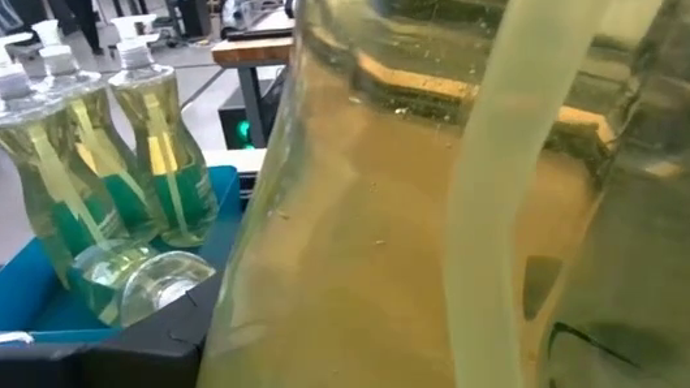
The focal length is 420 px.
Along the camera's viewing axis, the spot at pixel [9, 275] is 39.4 centimetres out.
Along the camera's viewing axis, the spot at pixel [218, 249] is 43.9 centimetres out.
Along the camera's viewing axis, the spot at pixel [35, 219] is 41.0 centimetres out.
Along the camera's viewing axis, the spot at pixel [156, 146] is 45.5 centimetres out.
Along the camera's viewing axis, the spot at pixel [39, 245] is 43.4 centimetres out.
